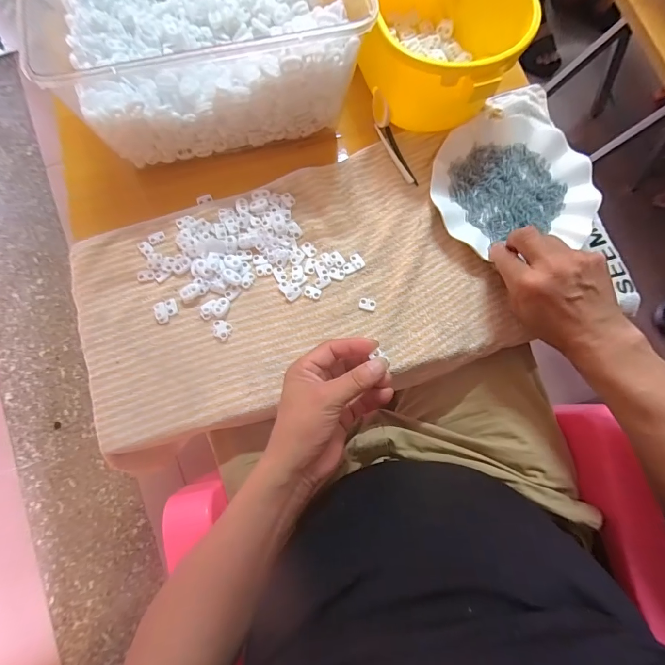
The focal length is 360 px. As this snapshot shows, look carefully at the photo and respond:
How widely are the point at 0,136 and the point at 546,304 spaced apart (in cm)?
146.3

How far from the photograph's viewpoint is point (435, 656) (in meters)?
0.21

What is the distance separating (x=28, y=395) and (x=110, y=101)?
811 mm

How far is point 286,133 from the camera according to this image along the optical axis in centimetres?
42.6

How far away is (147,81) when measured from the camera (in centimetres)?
35.6

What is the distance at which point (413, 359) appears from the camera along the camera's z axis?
387 millimetres

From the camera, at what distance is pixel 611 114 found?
111.5cm

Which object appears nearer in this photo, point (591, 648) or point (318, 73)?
point (591, 648)

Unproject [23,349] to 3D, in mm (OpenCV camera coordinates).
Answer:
(-783, 45, 864)

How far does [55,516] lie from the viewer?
75.0 centimetres

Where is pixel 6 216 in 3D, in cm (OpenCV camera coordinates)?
(-90.5, -32.1, 95.6)

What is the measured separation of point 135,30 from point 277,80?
0.570 feet

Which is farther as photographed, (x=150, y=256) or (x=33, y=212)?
(x=33, y=212)

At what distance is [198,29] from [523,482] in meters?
0.61

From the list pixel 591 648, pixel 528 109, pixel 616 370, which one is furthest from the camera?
pixel 528 109

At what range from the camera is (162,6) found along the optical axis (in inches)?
16.01

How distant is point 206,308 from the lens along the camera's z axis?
381 millimetres

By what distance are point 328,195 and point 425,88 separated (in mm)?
141

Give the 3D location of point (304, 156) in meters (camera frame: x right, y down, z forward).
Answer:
(-0.050, -0.296, 0.615)

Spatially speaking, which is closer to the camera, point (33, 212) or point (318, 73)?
point (318, 73)

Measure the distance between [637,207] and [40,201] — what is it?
166.5 cm

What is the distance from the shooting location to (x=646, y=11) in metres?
0.55

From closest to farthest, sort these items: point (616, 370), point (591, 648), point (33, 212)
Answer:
point (591, 648) < point (616, 370) < point (33, 212)
